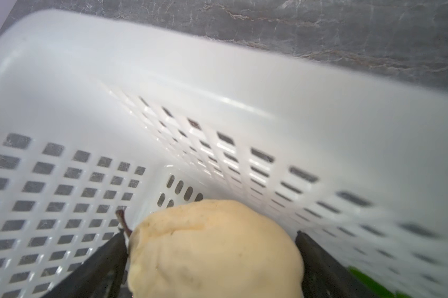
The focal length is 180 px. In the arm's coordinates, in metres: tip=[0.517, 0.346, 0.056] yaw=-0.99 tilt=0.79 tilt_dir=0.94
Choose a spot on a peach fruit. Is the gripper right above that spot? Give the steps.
Peach fruit: pixel (211, 257)
Where the gripper would land: (207, 242)
Error right in the image ≈ 0.010 m
Error up in the image ≈ 0.002 m
Image right, in the arm's axes = (cos(yaw), sin(yaw)) = (cos(-0.99), sin(-0.99)) = (0.549, -0.836)
Image up, in the arm's axes = (-sin(yaw), cos(yaw)) = (0.836, 0.549)
Move = error right × image right + error up × image up = 0.010 × (0.549, -0.836) + 0.002 × (0.836, 0.549) = (0.007, -0.007) m
New position = tip + move = (0.517, 0.346) + (0.007, -0.007) = (0.524, 0.339) m
Distance to move = √(0.007² + (-0.007)²) = 0.010 m
Lined up (within 0.02 m)? 0.010 < 0.02, so yes
